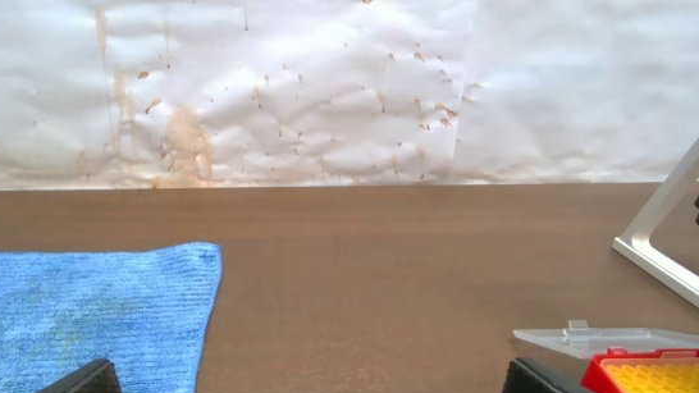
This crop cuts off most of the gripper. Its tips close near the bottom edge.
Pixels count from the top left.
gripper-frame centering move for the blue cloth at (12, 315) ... 10.6 inches left, then 6.1 inches down
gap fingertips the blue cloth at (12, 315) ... 14.6 inches
